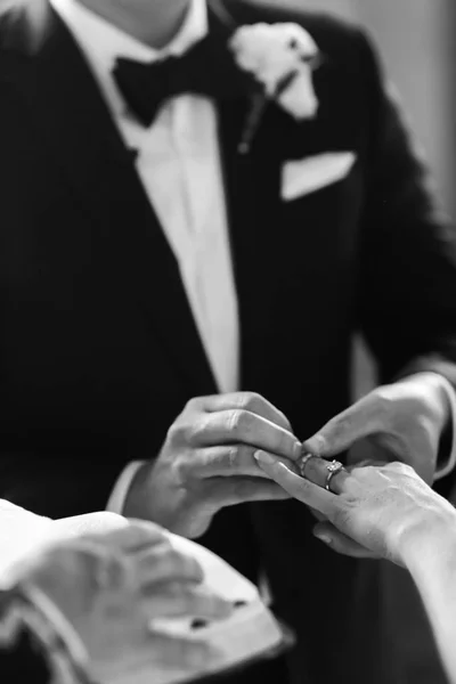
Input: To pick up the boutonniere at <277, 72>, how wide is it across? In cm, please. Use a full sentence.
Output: The boutonniere at <277, 72> is approximately 7 cm in width.
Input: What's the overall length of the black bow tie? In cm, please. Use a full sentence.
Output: Based on the photo, the length of the black bow tie is estimated at 11 cm.
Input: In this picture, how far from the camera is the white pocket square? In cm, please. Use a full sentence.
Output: The distance between the lens and the white pocket square is 123 cm.
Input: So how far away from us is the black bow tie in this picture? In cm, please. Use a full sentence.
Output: Along the camera's viewing axis, the black bow tie is 119 cm out.
